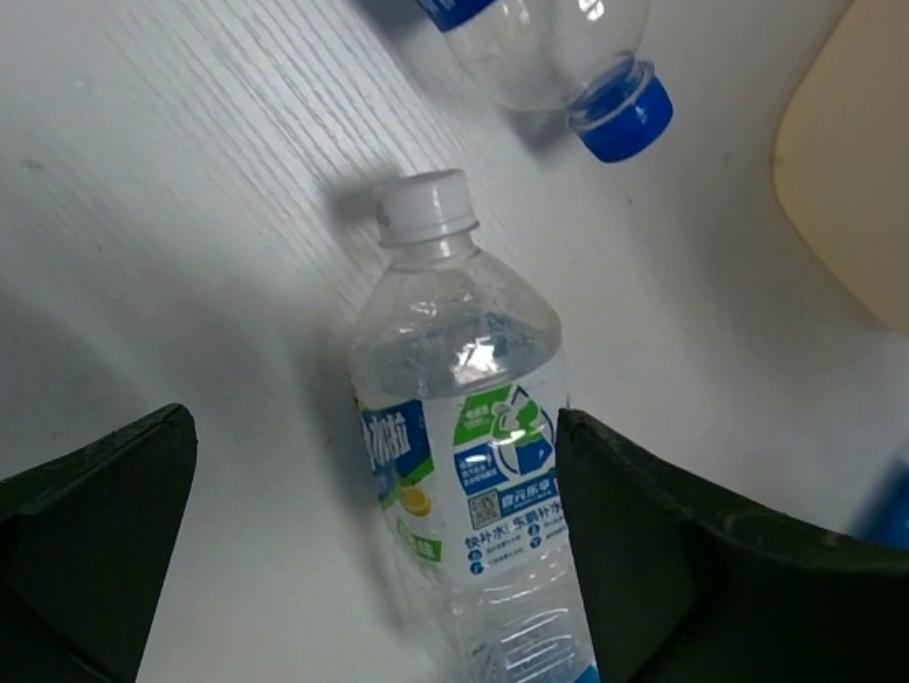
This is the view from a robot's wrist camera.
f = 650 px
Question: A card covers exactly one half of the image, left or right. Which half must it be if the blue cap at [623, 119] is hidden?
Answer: Right

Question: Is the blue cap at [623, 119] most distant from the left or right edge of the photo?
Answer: Left

